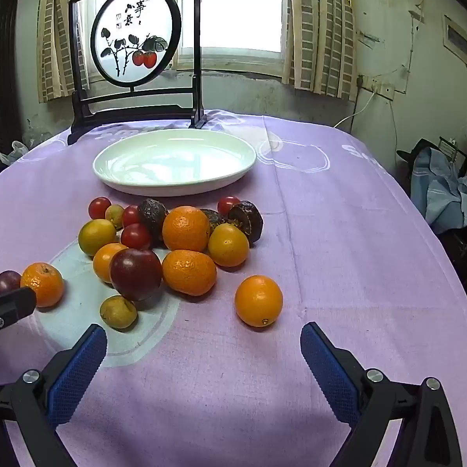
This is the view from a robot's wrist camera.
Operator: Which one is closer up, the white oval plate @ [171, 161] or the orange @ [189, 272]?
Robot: orange
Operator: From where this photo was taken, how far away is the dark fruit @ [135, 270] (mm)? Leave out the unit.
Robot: 169
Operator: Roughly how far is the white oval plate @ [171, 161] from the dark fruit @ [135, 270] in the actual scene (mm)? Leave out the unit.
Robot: 276
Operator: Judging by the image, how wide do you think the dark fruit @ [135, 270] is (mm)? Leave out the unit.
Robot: 40
